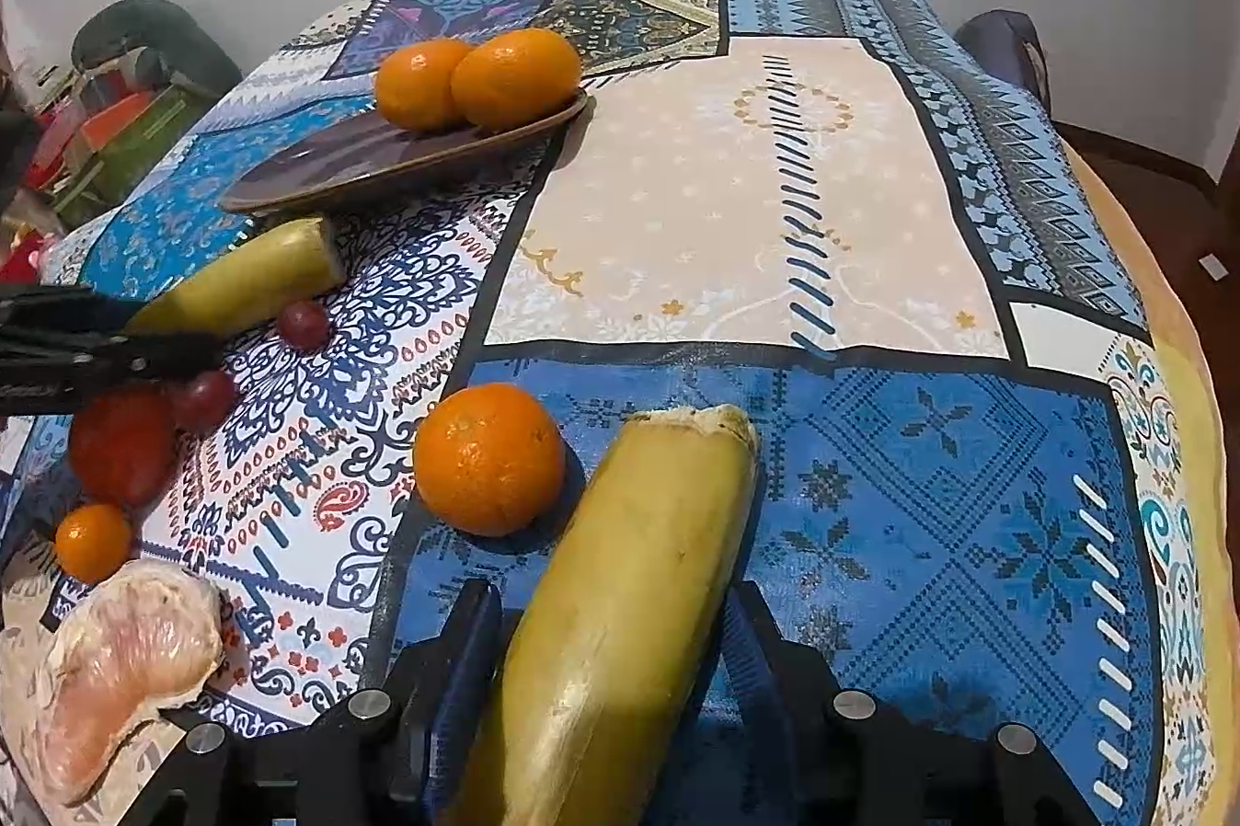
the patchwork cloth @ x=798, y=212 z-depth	7.0 inches
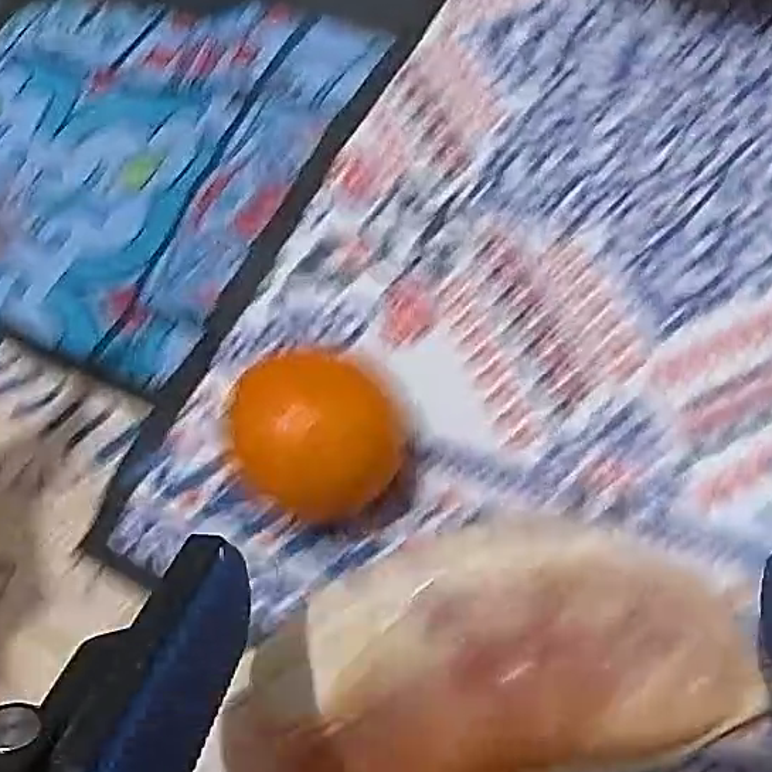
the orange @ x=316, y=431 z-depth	5.8 inches
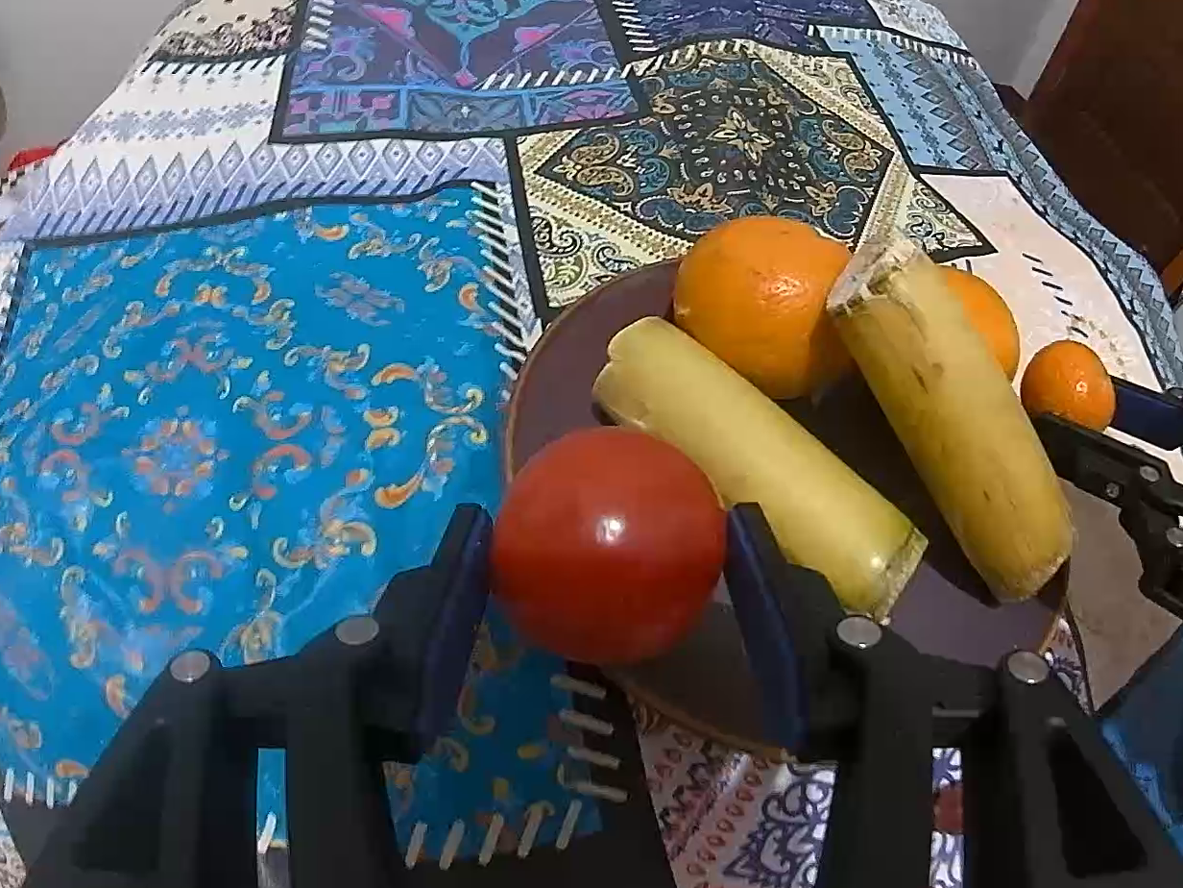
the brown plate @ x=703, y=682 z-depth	4.9 inches
